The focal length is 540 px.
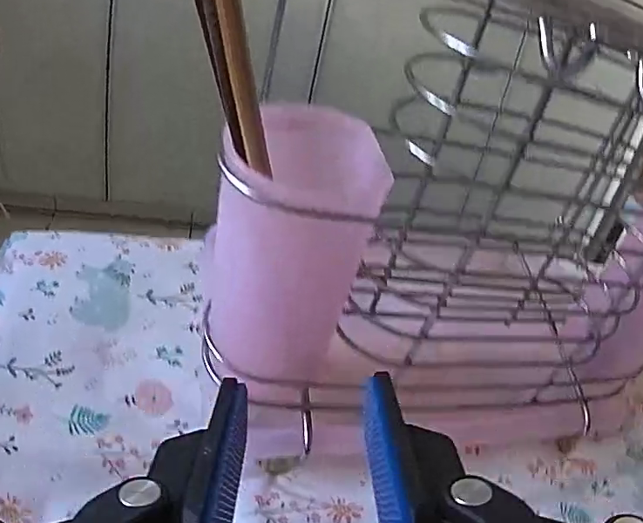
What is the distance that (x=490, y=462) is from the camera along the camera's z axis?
0.291 m

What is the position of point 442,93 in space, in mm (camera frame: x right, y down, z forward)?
(243, -335, 1022)

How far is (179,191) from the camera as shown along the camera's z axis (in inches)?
43.66

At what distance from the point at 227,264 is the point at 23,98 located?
96.6 centimetres

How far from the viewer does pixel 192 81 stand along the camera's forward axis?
956 millimetres

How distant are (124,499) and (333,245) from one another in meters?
0.124

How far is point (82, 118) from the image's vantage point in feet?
3.187

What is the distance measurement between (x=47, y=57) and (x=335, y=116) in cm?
91.2

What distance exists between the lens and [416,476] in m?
0.085

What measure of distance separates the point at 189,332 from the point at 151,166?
828mm

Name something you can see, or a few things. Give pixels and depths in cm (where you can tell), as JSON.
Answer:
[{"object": "wire dish rack", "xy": [522, 166]}, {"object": "flowered tablecloth", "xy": [94, 376], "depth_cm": 27.8}]

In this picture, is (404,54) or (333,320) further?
(404,54)

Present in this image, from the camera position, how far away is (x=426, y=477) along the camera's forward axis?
8.6 cm

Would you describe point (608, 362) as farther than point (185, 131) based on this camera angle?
No

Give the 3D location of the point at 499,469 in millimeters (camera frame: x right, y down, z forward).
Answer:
(106, 122, 288)

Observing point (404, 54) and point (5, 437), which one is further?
point (404, 54)

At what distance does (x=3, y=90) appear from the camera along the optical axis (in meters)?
0.900

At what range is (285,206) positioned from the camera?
0.169 meters
